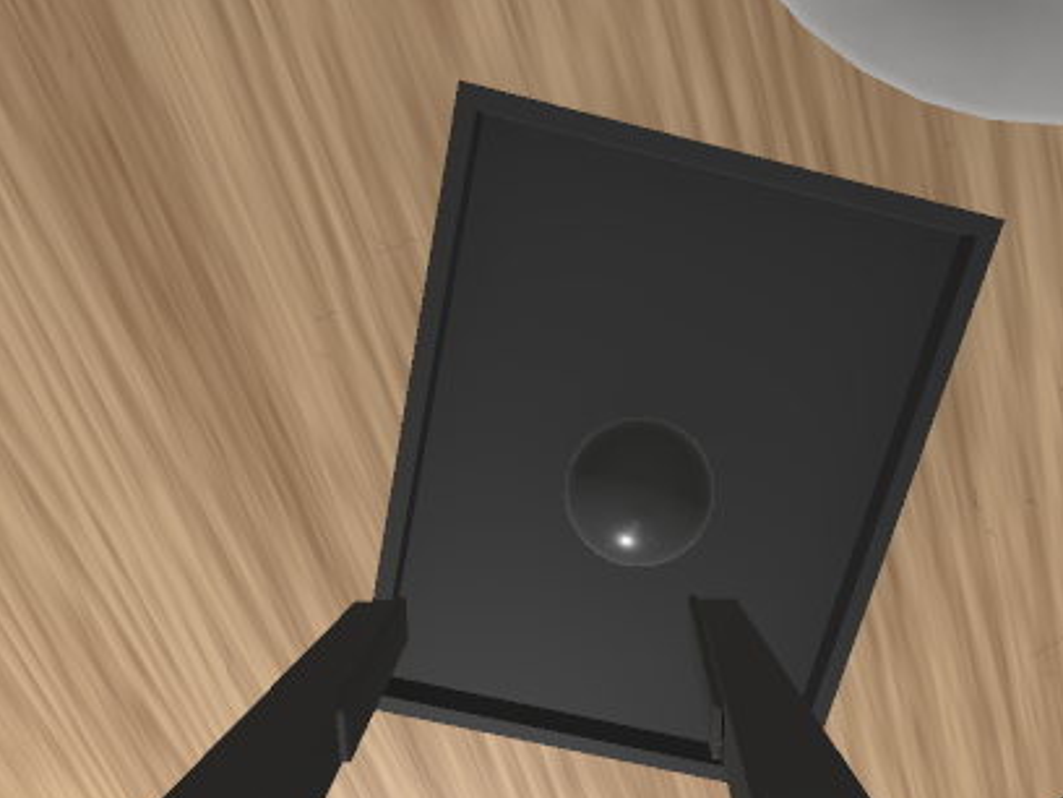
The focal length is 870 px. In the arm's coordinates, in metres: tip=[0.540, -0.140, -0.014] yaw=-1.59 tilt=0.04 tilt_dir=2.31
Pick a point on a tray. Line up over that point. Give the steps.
Tray: at (691, 335)
Spot straight below the gripper: (574, 477)
Offset right in the picture ≈ 0.033 m
Offset up in the picture ≈ 0.035 m
Picture right, in the arm's axes = (cos(yaw), sin(yaw)) = (cos(-1.59), sin(-1.59)) = (-0.019, -1.000)
Picture up, in the arm's axes = (-sin(yaw), cos(yaw)) = (1.000, -0.019)
Move = offset right × picture right + offset up × picture up = 0.033 × (-0.019, -1.000) + 0.035 × (1.000, -0.019) = (0.034, -0.034) m
Goal = tip + move = (0.540, -0.140) + (0.034, -0.034) = (0.574, -0.174) m
Distance to move = √(0.034² + (-0.034)²) = 0.048 m
Lined up to begin with (within 0.02 m)? 0.048 ≥ 0.02, so no
